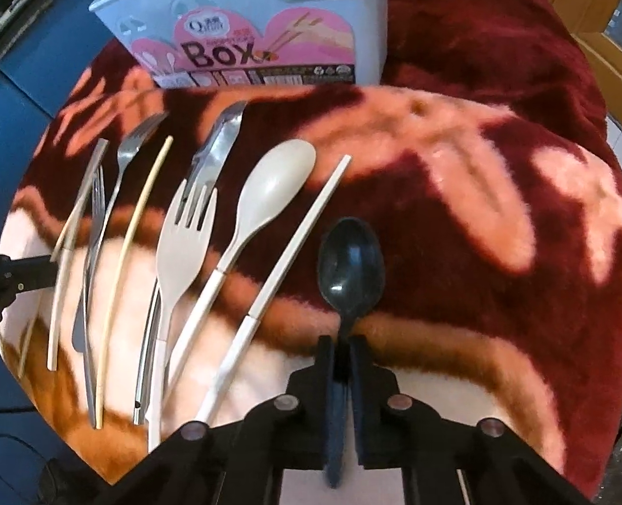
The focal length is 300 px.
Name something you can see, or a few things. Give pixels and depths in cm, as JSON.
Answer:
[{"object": "steel knife", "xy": [217, 147], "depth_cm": 16.5}, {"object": "black spoon", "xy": [350, 265], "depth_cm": 12.0}, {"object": "beige spoon", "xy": [274, 186], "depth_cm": 14.4}, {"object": "white-handled chopstick", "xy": [281, 267], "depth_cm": 13.3}, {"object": "beige fork", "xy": [185, 246], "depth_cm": 14.5}, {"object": "box", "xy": [259, 23], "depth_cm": 12.9}]

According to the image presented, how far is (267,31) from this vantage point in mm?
134

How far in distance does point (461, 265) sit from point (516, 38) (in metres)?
0.202

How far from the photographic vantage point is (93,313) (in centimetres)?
15.4

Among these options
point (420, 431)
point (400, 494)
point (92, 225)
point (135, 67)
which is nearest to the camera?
point (420, 431)

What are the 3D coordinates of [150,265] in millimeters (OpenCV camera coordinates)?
(-90, 6, 153)

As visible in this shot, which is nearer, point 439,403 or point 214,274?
point 439,403

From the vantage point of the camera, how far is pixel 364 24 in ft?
0.408

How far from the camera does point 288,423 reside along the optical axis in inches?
2.81

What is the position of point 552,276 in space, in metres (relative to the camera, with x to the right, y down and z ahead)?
(0.115, 0.010, 0.111)

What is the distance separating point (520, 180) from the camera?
12.6cm

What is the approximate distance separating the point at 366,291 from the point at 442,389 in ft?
0.177

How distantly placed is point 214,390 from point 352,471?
0.072 m

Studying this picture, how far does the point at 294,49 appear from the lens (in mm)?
147

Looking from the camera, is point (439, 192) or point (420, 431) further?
point (439, 192)

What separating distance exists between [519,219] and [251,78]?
184 mm

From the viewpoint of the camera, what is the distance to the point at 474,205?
129mm

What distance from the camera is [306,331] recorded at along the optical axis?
0.127 metres
